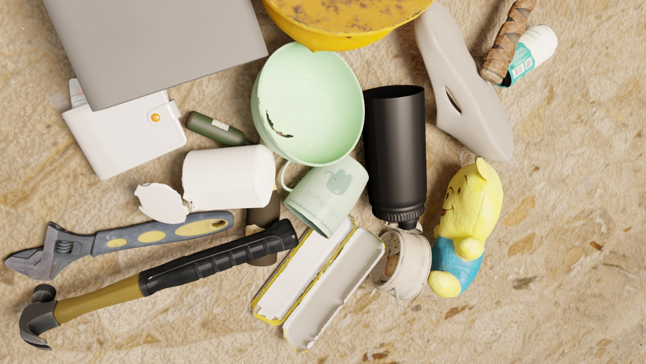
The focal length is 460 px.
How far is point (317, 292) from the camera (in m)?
0.664
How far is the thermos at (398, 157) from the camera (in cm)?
65.6
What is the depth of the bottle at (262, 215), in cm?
62.8
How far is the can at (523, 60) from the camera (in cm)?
69.1
